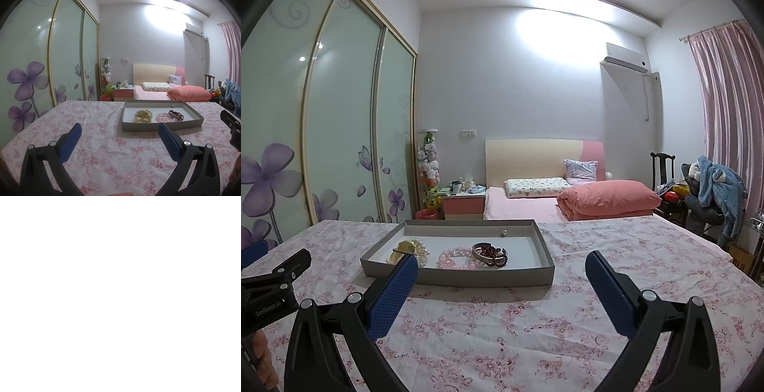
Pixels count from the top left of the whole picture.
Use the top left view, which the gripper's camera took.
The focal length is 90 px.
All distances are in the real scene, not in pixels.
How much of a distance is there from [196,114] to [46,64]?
3.909ft

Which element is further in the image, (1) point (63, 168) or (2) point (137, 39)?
(2) point (137, 39)

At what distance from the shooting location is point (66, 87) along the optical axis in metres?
1.100

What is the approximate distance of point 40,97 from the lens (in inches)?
24.22

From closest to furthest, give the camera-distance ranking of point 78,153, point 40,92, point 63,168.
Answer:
point 63,168 → point 78,153 → point 40,92

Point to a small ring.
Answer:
(173, 106)

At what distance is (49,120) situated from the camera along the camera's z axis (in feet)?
1.066

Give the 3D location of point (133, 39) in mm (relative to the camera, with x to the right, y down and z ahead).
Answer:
(340, -1510, 2004)

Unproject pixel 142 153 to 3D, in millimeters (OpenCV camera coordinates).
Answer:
(55, 138, 198)

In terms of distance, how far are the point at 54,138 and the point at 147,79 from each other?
89.25 inches

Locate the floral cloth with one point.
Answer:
(105, 150)

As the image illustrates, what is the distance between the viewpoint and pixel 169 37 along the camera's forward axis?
1859 mm

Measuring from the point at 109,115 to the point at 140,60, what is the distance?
83.53 inches

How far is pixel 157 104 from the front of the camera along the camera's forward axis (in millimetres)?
452

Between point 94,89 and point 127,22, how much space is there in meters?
1.998

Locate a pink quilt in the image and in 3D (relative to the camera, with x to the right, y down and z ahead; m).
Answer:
[188,93], at (0.991, -0.069, 1.078)

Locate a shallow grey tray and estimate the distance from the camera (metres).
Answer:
[145, 127], 0.274 metres

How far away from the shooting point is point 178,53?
1967 millimetres

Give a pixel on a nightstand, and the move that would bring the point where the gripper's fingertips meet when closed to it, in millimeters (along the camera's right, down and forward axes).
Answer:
(123, 93), offset (63, -142, 1954)

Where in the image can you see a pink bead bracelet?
(163, 118)

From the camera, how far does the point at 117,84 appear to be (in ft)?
7.110

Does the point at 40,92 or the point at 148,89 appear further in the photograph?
the point at 148,89

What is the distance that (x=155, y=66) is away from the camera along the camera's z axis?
2.113 meters
